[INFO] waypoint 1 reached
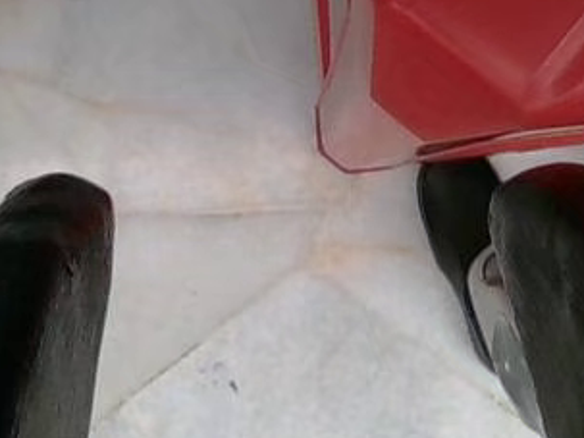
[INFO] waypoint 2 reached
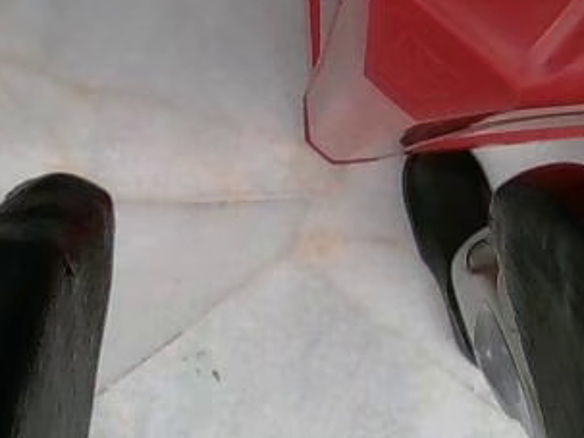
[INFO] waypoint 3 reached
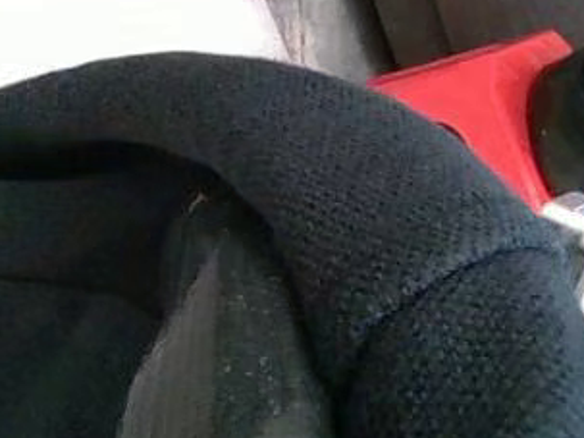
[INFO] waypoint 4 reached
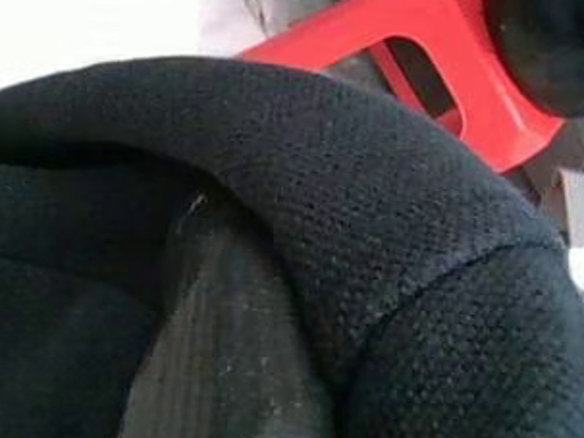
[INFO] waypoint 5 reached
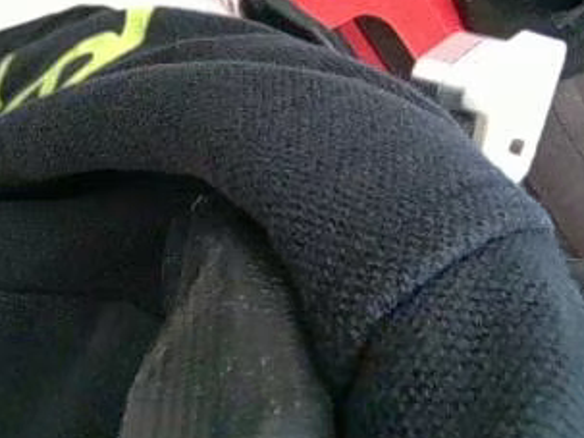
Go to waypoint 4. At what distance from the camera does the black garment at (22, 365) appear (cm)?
11.8 centimetres
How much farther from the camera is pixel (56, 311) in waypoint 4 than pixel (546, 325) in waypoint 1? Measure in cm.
2.3 centimetres
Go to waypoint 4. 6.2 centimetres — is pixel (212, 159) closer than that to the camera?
no
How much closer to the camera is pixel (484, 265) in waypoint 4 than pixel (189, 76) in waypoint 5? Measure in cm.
2.0 centimetres
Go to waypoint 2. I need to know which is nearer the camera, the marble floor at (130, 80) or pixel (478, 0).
pixel (478, 0)
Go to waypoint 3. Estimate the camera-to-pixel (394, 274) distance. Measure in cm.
5.8 centimetres
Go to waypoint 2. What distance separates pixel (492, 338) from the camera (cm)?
48.9 centimetres
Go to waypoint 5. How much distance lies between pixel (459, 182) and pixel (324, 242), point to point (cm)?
1.3 centimetres
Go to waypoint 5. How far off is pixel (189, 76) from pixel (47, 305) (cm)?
4.3 centimetres
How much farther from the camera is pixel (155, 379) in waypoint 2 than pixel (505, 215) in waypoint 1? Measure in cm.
56.3 centimetres
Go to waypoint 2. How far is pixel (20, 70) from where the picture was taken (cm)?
63.3 centimetres
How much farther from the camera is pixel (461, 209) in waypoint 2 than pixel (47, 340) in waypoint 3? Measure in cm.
47.6 centimetres
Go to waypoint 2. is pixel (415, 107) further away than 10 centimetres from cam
yes
